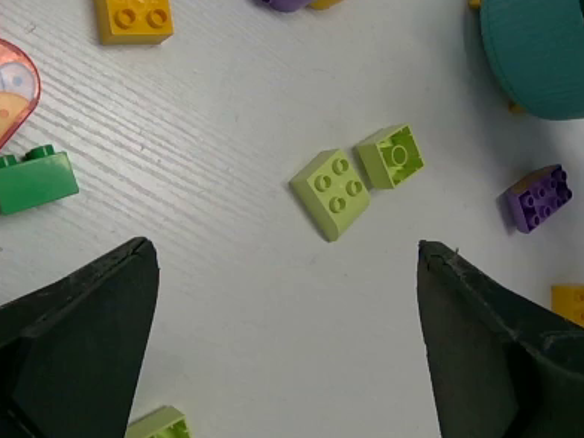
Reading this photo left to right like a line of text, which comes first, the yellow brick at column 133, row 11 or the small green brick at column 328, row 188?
the yellow brick

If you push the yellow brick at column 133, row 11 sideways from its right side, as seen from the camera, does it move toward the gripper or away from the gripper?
away from the gripper

